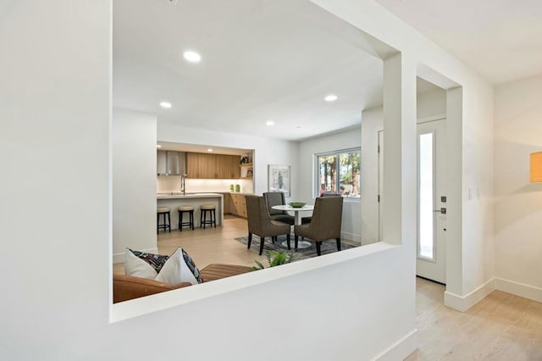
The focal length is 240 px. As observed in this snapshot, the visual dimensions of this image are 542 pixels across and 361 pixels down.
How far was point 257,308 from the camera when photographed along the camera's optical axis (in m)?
1.10

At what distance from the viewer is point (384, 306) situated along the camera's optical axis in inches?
65.8

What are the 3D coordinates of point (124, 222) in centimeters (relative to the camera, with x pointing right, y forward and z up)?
(-244, 406, -70)

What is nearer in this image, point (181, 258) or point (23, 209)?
point (23, 209)

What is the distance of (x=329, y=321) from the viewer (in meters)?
1.37

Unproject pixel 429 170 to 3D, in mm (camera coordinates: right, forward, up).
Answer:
(2073, 3170, 127)

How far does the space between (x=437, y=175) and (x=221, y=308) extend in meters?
3.17

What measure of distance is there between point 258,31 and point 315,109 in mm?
2250

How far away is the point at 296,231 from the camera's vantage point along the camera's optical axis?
4148 mm

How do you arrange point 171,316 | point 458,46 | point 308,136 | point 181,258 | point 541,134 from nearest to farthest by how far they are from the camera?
1. point 171,316
2. point 181,258
3. point 458,46
4. point 541,134
5. point 308,136

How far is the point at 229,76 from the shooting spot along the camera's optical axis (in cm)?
275

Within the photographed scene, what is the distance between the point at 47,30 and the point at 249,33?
149 cm

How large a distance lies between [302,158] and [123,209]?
455cm

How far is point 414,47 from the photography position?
1.91m

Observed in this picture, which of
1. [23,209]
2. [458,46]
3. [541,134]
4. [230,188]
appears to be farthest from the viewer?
[230,188]

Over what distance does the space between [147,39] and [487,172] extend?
3.79 meters

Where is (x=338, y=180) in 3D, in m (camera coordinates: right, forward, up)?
(1.64, 5.93, 0.01)

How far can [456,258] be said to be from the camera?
2482mm

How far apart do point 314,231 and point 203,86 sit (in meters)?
2.63

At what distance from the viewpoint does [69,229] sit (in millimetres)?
743

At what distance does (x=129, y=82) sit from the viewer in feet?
9.56

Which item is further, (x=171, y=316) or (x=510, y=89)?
(x=510, y=89)
